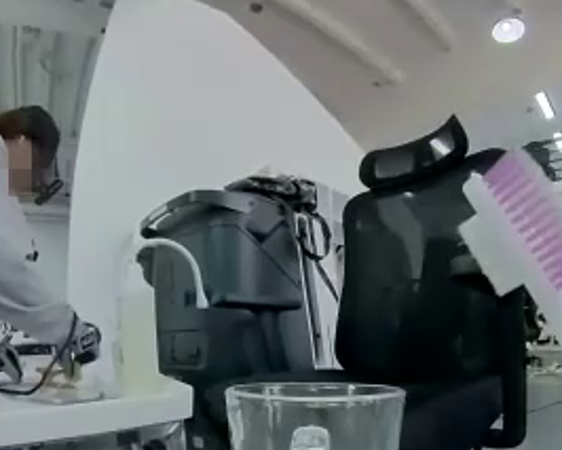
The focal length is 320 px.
What's the range from the camera to the spot at (115,176)?
Options: 2.0ft | 0.9ft | 9.6ft | 4.4ft
4.4ft

I want the depth gap: how far behind the spot at (410,222) is the spot at (250,267)?
Options: 0.5ft | 0.8ft
0.5ft

With the spot at (170,402) as zero, what's the depth of the spot at (556,174)?
Options: 11.6ft | 5.7ft | 2.8ft | 23.7ft
11.6ft

How far would I have to move to get from the spot at (250,267) to the spot at (123,214) in a straight line?
Options: 2.2ft | 1.1ft | 0.3ft | 0.6ft
2.2ft

Camera-to-spot at (413,129) range?
Options: 12.9ft | 19.7ft
19.7ft

What is the distance between the camera and the spot at (123,214)?
Options: 6.2ft | 3.0ft | 4.3ft | 8.8ft
4.3ft

